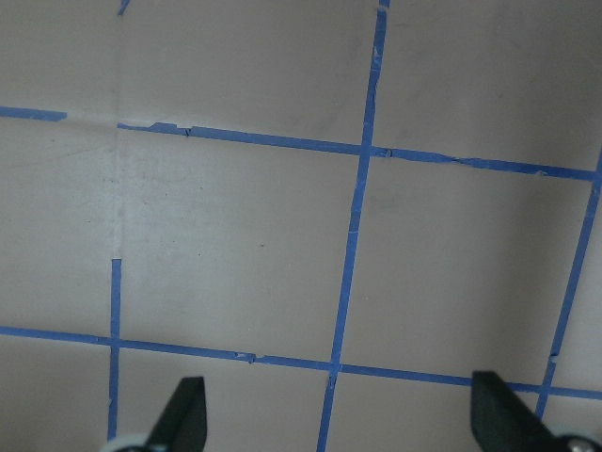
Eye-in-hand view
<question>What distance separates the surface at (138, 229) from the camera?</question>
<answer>18.2in.</answer>
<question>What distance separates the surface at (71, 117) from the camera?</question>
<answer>17.3in.</answer>
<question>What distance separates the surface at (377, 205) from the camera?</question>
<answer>17.8in.</answer>
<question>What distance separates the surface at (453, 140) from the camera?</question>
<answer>17.2in.</answer>
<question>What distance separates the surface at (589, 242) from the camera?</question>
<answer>17.9in.</answer>
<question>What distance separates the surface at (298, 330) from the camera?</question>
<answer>19.0in.</answer>
